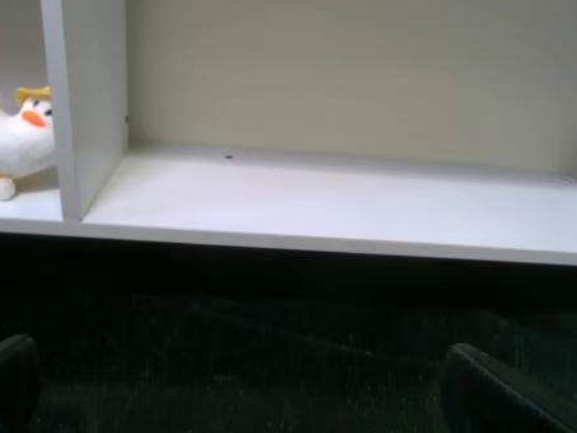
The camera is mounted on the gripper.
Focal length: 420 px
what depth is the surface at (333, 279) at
421 mm
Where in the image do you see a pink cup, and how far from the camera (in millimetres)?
I don't see any pink cup in this image.
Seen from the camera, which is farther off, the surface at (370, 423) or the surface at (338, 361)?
the surface at (338, 361)
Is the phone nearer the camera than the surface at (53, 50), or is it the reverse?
I can't tell, because I don't see any phone.
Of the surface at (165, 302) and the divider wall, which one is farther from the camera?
the surface at (165, 302)
